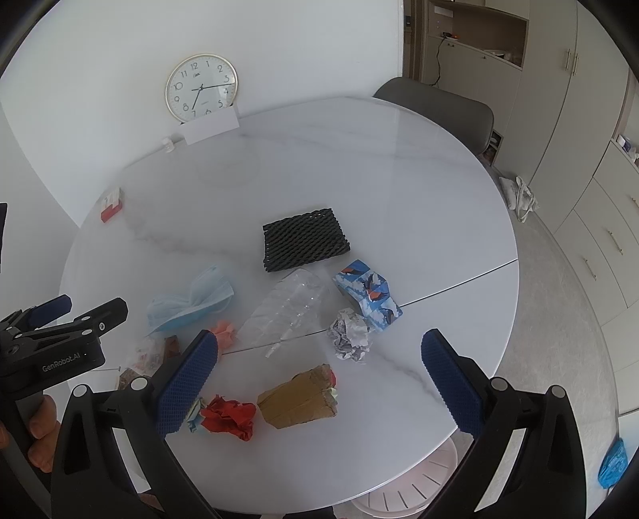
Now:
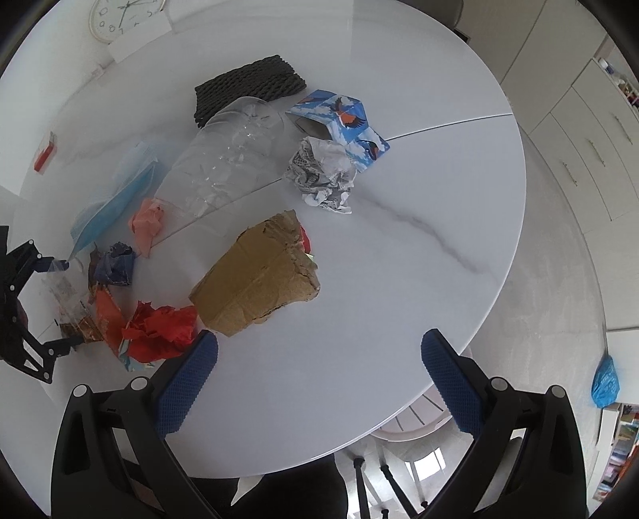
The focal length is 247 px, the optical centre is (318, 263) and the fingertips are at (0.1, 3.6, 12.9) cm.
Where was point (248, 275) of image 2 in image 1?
[297, 402]
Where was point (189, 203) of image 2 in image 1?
[258, 340]
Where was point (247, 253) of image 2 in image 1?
[298, 389]
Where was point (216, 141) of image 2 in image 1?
[282, 305]
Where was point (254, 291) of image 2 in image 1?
[299, 410]
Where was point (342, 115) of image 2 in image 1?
[371, 294]
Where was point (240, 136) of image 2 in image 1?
[299, 306]
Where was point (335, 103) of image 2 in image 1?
[367, 281]
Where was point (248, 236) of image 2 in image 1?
[300, 378]
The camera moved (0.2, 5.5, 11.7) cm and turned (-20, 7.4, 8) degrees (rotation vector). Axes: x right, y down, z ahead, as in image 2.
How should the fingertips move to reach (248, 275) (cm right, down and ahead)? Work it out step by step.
Match in image 1: (297, 402)
Lens distortion: noticeable, but triangulation still works here
Without the rotation = (297, 402) rotated by (20, -7.4, -8) degrees = (281, 308)
Shift in x = 281 - 248 = 33 px
Pixels from centre = 281 - 318 = -37 px
Depth = (focal length * move right - pixels from centre * move ahead) / shift = (247 * 0.2 - (-37) * 11.7) / 33 = (49.4 - (-432.9)) / 33 = 482.3 / 33 = 14.6 cm
Right of the camera ~ -4.3 cm
Down from the camera ~ 0.8 cm
From the fingertips = (right, down, depth) - fingertips = (-4.3, 0.8, 14.6) - (0.1, 3.6, 12.9) = (-4.4, -2.8, 1.7) cm
If I closed now, would that point be between the fingertips? no
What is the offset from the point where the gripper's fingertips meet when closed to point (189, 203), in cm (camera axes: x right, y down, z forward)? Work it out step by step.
Match in image 1: (258, 340)
Lens distortion: too large to triangulate
Depth by eye ~ 15.9 cm
Right of the camera ~ -9.5 cm
Down from the camera ~ -4.4 cm
From the fingertips = (right, down, depth) - fingertips = (-9.5, -4.4, 15.9) - (0.1, 3.6, 12.9) = (-9.6, -8.0, 3.0) cm
If I closed now, would that point be between the fingertips? no
